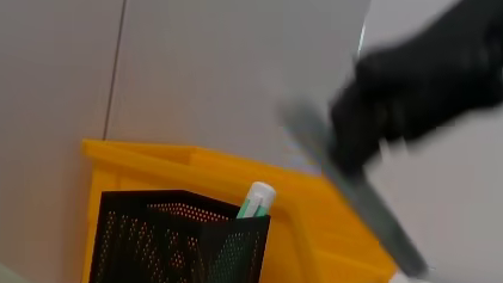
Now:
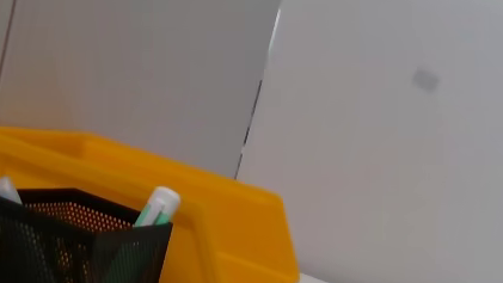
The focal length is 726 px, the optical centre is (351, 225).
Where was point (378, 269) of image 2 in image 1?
[477, 265]
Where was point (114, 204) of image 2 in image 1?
[217, 202]
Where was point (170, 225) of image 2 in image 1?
[267, 217]
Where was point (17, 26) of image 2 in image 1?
[125, 48]
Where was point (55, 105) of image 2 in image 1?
[163, 120]
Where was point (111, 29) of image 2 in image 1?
[210, 46]
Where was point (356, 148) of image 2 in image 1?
[449, 146]
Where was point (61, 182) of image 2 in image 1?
[170, 186]
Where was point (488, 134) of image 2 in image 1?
out of view
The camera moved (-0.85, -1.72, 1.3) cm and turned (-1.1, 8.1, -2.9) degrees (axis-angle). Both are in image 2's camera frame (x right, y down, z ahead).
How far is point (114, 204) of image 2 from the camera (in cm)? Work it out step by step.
Match in image 1: (217, 202)
Lens distortion: small
Without the rotation = (217, 202) rotated by (1.1, -8.1, 2.9) degrees = (109, 177)
Disparity in y = 177 − 204 = -27 px
Pixels from centre = 177 − 225 = -48 px
Depth = (focal length × move down − pixels from centre × move ahead) ÷ disparity = (726 × (-1.72) − (-48) × 1.3) ÷ (-27) = (-1248.72 − (-62.4)) ÷ (-27) = -1186.32 ÷ (-27) = 43.9 cm
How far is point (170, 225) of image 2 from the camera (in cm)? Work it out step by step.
Match in image 1: (267, 217)
Lens distortion: small
Without the rotation = (267, 217) rotated by (1.1, -8.1, 2.9) degrees = (161, 196)
Disparity in y = 196 − 225 = -29 px
Pixels from centre = 196 − 225 = -29 px
Depth = (focal length × move down − pixels from centre × move ahead) ÷ disparity = (726 × (-1.72) − (-29) × 1.3) ÷ (-29) = (-1248.72 − (-37.7)) ÷ (-29) = -1211.02 ÷ (-29) = 41.8 cm
